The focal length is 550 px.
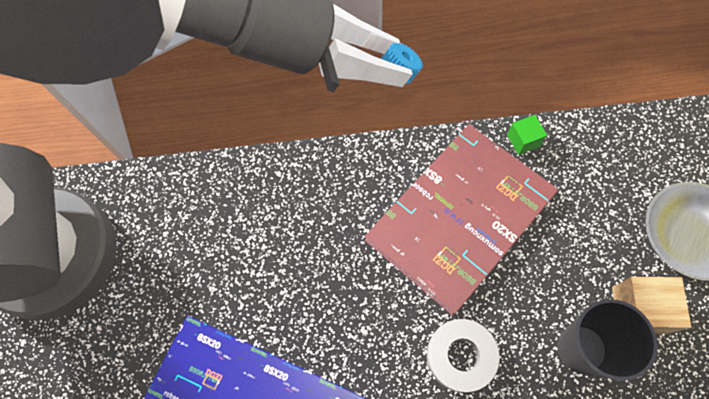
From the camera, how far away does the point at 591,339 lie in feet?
1.84

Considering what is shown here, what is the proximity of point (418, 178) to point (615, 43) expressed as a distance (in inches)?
45.78

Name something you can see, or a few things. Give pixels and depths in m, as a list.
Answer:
- gear (403, 58): 0.441 m
- block (657, 301): 0.530 m
- cup (609, 341): 0.548 m
- book (460, 218): 0.600 m

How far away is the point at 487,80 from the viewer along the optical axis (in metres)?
1.48

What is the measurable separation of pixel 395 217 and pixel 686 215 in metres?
0.32

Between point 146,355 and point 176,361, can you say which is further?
point 146,355

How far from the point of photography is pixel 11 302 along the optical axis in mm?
567

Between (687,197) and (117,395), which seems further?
(687,197)

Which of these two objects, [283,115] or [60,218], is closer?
[60,218]

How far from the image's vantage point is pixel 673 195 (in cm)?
60.2

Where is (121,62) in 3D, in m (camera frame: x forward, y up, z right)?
(0.335, 0.083, -0.141)

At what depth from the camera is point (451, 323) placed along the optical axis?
55.8cm

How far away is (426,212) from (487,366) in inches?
6.69

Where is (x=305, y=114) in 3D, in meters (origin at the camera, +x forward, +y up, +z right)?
(1.465, 0.225, -0.129)

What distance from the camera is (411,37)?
1.54m

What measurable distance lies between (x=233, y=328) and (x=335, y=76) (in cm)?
32.0

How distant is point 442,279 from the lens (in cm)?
57.8

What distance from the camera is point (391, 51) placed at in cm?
43.8
